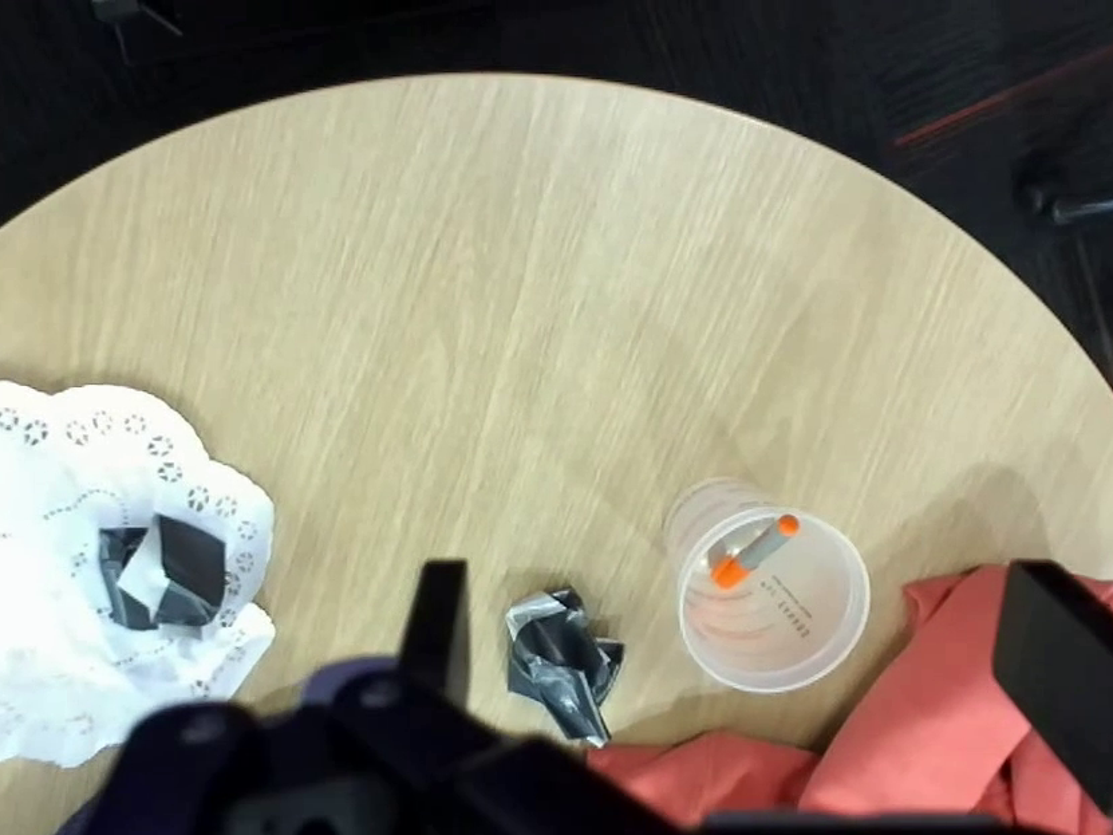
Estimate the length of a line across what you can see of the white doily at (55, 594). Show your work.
Actual size ~ 21.3 cm
Opposite edges: (55, 393), (55, 764)
Size in pixels = 764 - 393 = 371 px
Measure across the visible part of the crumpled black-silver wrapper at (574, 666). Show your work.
Actual size ~ 6.4 cm
Opposite edges: (508, 669), (621, 664)
Size in pixels = sqrt((621 - 508)**2 + (669 - 664)**2) = 113 px
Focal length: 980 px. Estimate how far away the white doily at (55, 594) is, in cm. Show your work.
Distance from the camera = focal length * actual size / size in pixels = 980 * 21.3 / 371 = 56.3 cm
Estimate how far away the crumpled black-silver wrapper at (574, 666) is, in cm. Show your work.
Distance from the camera = focal length * actual size / size in pixels = 980 * 6.4 / 113 = 55.5 cm
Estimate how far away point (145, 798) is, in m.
0.097
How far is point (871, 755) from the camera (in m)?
0.552
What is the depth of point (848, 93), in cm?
124.1
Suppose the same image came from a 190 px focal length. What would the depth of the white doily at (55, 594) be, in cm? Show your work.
Distance from the camera = focal length * actual size / size in pixels = 190 * 21.3 / 371 = 10.9 cm
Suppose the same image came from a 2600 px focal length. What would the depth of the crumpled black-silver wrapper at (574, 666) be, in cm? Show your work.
Distance from the camera = focal length * actual size / size in pixels = 2600 * 6.4 / 113 = 147.3 cm
